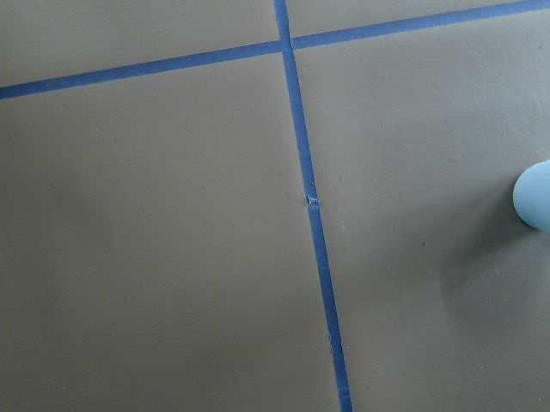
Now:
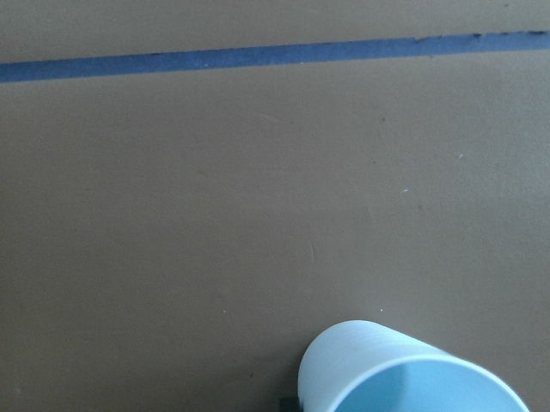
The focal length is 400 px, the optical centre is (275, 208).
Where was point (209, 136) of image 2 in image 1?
[439, 67]
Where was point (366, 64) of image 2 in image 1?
[528, 15]
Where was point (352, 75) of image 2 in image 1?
[520, 22]
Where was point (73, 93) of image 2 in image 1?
[356, 49]
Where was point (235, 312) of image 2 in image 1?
[463, 169]
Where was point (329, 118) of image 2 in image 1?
[509, 49]
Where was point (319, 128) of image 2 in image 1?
[503, 56]
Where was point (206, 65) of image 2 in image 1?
[434, 24]
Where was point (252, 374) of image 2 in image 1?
[476, 204]
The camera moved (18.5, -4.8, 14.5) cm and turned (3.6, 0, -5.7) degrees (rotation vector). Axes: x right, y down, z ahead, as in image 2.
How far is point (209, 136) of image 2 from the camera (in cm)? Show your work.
Match in image 1: (439, 67)
Lens distortion: small
Without the rotation = (439, 67) rotated by (-3.6, 0, 5.7) degrees = (448, 111)
Disparity in x = 448 - 209 = 239 px
Pixels from centre = 448 - 275 = 173 px
Depth = (focal length * move right - pixels from centre * move ahead) / disparity = (400 * 18.5 - 173 * 14.5) / 239 = (7400 - 2508.5) / 239 = 4891.5 / 239 = 20.5 cm
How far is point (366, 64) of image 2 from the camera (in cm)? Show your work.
Match in image 1: (528, 15)
Lens distortion: small
Without the rotation = (528, 15) rotated by (-3.6, 0, 5.7) degrees = (538, 70)
Disparity in x = 538 - 366 = 172 px
Pixels from centre = 538 - 275 = 263 px
Depth = (focal length * move right - pixels from centre * move ahead) / disparity = (400 * 18.5 - 263 * 14.5) / 172 = (7400 - 3813.5) / 172 = 3586.5 / 172 = 20.9 cm
